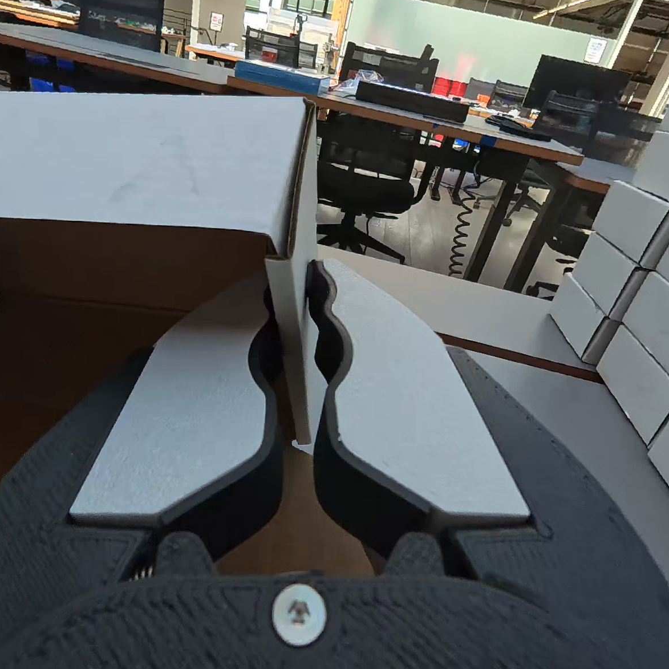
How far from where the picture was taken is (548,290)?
2584 millimetres

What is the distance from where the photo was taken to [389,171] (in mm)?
2300

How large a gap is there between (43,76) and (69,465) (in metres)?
2.248

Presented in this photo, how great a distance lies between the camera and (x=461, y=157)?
5.228 ft

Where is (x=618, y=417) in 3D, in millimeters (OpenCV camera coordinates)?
(235, 65, 416)

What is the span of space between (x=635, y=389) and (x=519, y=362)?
0.297 ft

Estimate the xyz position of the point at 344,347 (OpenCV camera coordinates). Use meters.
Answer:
(0.001, 0.002, 0.096)

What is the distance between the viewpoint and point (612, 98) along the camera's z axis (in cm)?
382.9

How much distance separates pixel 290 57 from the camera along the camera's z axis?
3373 mm

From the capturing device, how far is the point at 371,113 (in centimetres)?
147.4

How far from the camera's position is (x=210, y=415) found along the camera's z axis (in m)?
0.079

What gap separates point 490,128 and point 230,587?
195.3cm

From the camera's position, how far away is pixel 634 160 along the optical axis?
7.088 feet

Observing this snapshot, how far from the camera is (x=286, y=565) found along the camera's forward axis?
0.229 m

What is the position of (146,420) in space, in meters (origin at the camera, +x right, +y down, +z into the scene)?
(-0.032, 0.014, 0.077)
